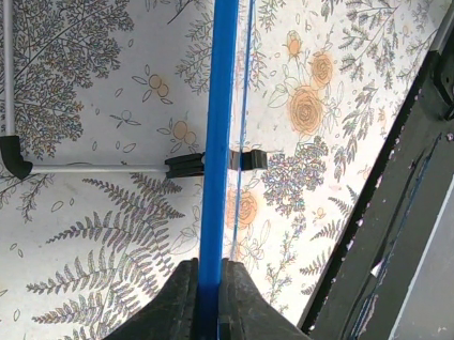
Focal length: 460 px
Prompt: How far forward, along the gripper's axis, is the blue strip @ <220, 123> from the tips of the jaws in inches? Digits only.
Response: 0.3

